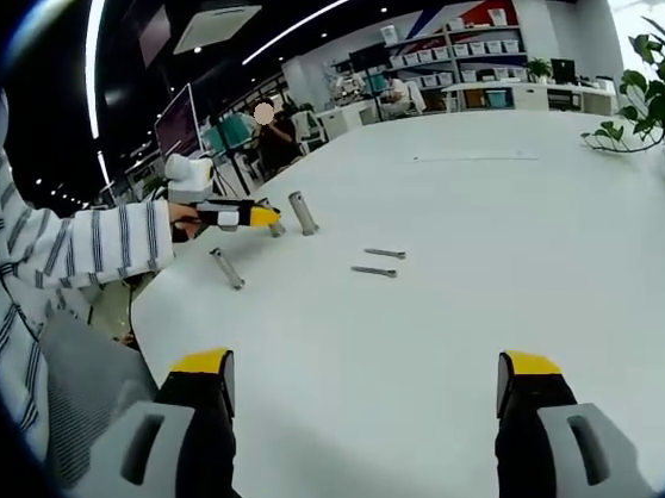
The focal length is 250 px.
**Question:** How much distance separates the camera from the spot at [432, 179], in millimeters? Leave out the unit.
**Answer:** 391

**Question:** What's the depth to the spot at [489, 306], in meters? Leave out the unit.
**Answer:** 0.171

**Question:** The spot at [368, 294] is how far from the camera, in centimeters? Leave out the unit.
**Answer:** 23.5

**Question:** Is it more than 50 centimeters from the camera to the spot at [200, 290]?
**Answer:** no

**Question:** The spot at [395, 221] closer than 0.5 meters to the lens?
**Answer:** yes

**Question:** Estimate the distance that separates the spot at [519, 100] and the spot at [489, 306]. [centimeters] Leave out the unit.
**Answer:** 281.6

